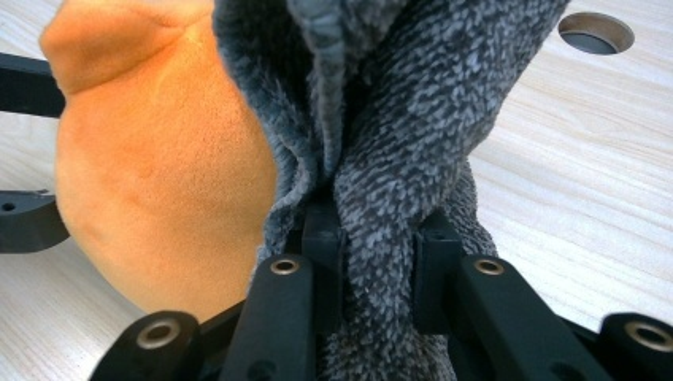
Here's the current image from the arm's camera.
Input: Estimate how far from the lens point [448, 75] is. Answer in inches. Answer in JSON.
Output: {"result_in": 2.7}
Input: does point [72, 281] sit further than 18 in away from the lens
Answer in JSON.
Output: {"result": false}
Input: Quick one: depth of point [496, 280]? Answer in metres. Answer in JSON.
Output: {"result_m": 0.066}
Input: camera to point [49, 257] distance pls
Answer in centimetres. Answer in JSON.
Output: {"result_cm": 19.4}
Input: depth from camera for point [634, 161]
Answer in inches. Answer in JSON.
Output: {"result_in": 7.8}
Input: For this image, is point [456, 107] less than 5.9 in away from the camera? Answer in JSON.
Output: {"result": true}
